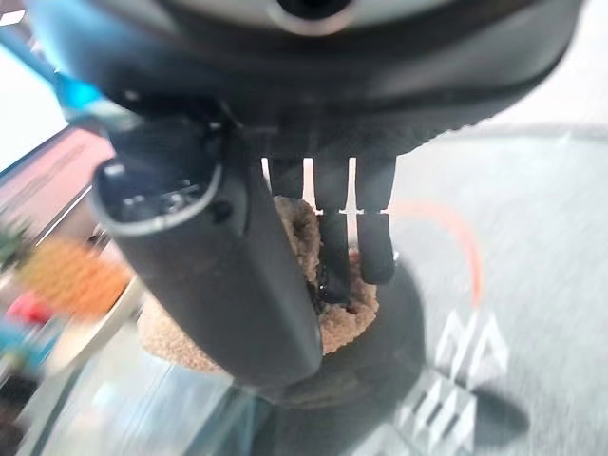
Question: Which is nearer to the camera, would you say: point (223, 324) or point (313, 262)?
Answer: Closer: point (223, 324)

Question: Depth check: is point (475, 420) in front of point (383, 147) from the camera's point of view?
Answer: no

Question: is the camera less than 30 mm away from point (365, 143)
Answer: no

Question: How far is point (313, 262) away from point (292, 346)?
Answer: Around 33 mm, point to point.

